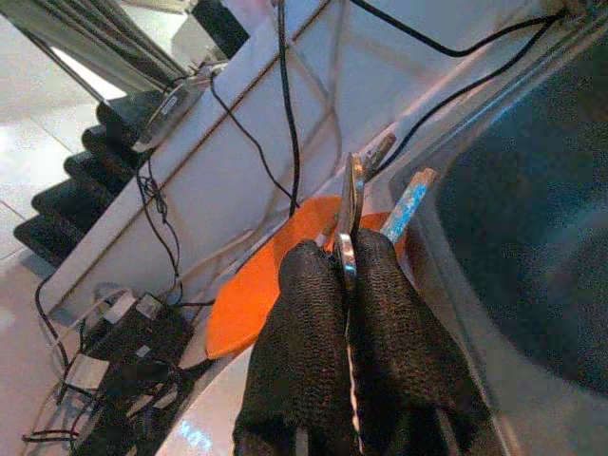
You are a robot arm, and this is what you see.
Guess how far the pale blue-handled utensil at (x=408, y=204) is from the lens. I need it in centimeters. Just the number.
13.0
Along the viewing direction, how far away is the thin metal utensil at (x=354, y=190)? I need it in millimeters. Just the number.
105
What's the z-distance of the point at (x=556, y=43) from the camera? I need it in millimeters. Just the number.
385
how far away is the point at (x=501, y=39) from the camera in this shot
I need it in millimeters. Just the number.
426
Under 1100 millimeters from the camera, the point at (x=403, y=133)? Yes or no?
yes
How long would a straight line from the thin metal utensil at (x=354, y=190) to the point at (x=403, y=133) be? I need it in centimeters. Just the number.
42.0
